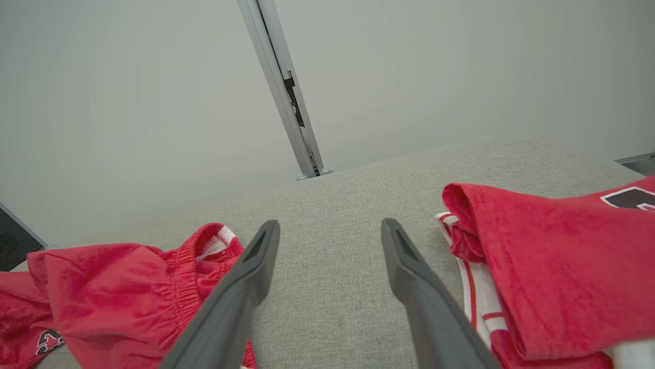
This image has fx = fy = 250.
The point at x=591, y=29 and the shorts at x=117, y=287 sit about 92.6 cm from each other.
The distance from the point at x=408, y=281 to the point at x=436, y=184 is 25.5 cm.
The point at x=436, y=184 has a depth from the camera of 30.4 cm.
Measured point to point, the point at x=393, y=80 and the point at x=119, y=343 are 64.9 cm apart.
